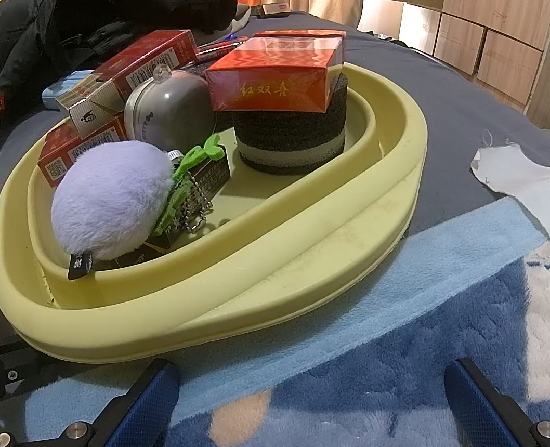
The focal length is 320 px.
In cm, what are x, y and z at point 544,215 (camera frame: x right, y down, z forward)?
(13.7, -0.9, 12.4)

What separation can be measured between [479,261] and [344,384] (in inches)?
2.96

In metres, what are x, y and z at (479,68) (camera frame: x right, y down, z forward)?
(0.976, -0.819, 1.241)

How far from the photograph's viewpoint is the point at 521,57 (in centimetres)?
99.5

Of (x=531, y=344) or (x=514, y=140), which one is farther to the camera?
(x=514, y=140)

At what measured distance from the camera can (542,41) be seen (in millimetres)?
858

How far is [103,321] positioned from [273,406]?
0.07 metres

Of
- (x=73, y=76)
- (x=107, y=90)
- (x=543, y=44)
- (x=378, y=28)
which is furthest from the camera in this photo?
(x=378, y=28)

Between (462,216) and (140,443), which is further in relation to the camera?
(462,216)

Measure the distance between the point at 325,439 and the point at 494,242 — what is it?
0.11 metres

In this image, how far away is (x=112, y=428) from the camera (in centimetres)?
6.7

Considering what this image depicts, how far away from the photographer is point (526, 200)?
13.3cm

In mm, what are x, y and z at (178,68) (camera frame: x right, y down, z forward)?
(-73, -116, 214)

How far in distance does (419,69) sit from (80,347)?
1.106 feet

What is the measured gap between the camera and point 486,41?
3.711 feet

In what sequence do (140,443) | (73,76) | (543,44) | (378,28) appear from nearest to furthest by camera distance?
(140,443), (73,76), (543,44), (378,28)

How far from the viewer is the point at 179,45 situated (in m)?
0.21

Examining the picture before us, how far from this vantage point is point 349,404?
0.10m

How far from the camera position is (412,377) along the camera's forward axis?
0.10 meters

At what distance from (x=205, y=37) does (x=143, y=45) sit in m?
0.26

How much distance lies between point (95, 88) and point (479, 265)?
240 millimetres

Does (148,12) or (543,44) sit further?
(543,44)

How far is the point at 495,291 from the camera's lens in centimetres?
10.6
